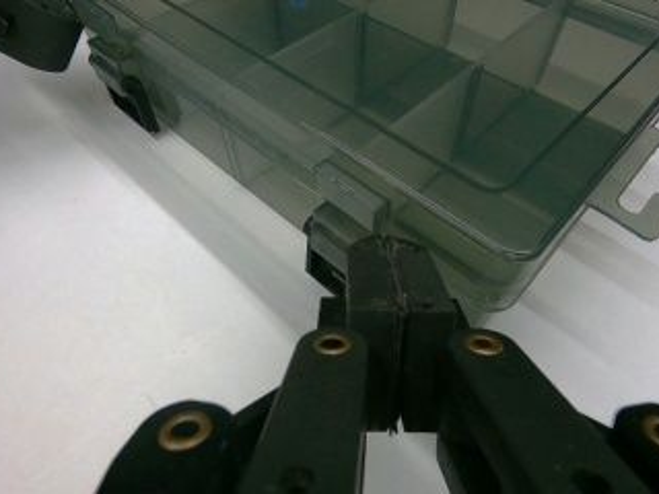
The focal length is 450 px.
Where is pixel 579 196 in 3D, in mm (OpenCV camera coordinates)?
(54, -11, 94)

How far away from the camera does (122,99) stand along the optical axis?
0.579ft

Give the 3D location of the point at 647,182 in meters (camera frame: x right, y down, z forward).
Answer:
(0.118, -0.024, 0.161)

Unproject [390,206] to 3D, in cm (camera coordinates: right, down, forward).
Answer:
(1.4, -0.9, 10.0)

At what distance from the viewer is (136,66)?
158 millimetres

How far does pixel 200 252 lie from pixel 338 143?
2.74 inches

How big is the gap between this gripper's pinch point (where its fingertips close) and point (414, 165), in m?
0.029

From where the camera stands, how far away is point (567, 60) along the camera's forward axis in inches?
6.84

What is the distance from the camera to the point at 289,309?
13.6cm

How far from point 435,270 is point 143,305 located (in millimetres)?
95

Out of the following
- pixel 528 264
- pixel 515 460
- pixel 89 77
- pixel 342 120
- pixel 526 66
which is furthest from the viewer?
pixel 89 77

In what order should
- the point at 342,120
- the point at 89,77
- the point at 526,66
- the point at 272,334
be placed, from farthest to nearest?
the point at 89,77, the point at 526,66, the point at 272,334, the point at 342,120

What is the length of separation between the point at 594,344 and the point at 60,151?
20.1 centimetres

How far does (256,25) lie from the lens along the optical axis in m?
0.185

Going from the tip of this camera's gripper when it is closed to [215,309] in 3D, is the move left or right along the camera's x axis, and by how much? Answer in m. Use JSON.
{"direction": "left", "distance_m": 0.047}

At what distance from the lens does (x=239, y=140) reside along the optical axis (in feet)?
0.452

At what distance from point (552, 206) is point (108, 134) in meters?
0.169

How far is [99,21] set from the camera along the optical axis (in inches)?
6.12

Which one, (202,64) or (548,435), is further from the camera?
(202,64)

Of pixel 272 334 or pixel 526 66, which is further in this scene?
pixel 526 66

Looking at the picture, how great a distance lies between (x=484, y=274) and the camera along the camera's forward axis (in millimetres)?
92

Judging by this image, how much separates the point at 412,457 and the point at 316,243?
0.059 m

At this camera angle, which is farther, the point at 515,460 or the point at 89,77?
the point at 89,77

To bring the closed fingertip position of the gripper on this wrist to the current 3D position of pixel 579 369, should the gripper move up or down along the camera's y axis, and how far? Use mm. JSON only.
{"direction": "down", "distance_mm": 28}

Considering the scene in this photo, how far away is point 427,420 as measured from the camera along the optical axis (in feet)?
0.252

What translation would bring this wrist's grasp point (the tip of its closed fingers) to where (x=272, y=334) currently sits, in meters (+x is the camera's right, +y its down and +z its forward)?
(-0.029, 0.019, 0.019)

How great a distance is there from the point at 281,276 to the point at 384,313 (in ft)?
0.245
